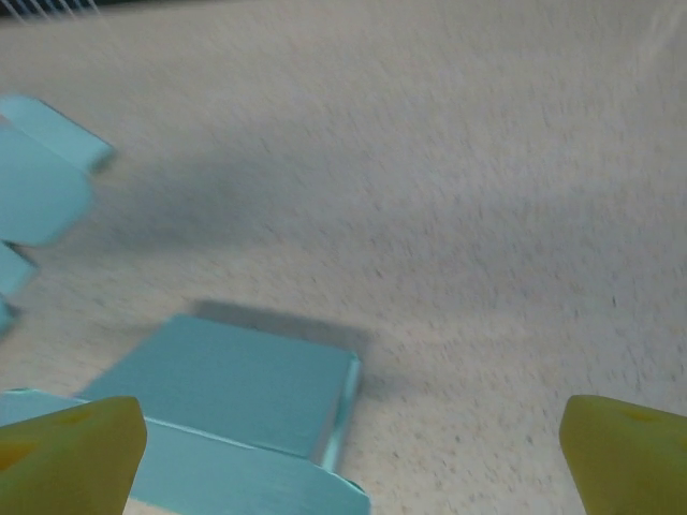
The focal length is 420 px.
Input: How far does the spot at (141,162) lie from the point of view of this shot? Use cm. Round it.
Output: Its depth is about 44 centimetres.
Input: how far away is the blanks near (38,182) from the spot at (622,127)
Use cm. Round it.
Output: roughly 60 centimetres
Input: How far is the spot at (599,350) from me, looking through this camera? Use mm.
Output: Maybe 322 millimetres.
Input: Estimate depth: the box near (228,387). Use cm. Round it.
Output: I'd say 25 centimetres.
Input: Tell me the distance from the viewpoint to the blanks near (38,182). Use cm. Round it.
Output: Depth: 44 centimetres.
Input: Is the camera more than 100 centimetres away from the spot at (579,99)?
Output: No.
